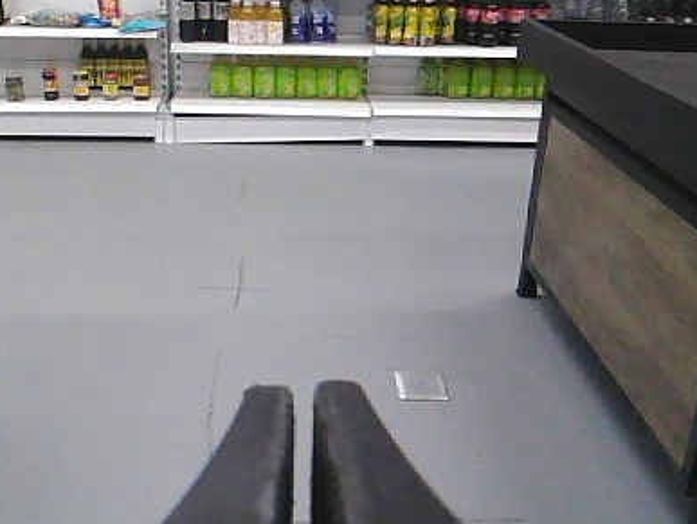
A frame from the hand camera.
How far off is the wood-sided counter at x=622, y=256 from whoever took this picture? 1.82 m.
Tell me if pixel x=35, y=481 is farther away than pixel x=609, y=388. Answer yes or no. No.
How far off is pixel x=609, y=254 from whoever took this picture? 1.89 m.
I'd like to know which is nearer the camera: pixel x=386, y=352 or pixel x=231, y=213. Pixel x=386, y=352.
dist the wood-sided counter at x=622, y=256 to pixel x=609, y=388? 0.40 m.
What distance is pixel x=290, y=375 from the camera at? 2.08 m.
